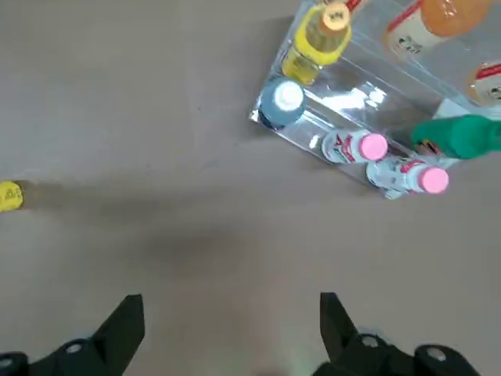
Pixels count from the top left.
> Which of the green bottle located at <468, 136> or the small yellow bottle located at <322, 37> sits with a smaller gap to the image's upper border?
The small yellow bottle
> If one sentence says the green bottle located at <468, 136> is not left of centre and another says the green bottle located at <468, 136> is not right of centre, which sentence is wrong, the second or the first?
The second
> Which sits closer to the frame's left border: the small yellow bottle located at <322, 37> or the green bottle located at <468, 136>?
The small yellow bottle
